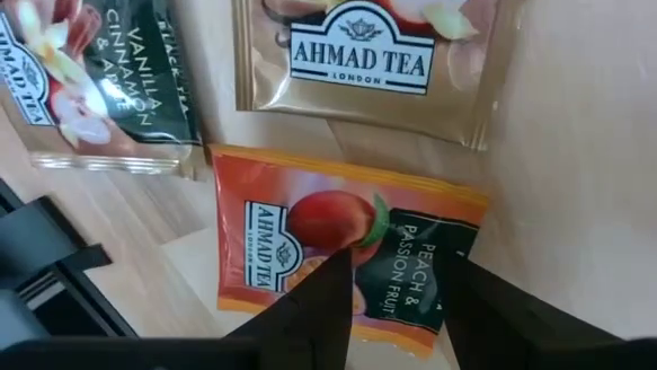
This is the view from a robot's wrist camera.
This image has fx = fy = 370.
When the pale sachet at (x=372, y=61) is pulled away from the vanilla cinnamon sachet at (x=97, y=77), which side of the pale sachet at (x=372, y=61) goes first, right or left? right
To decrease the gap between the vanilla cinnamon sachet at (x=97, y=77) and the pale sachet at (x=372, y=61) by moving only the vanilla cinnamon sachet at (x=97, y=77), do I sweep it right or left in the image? right
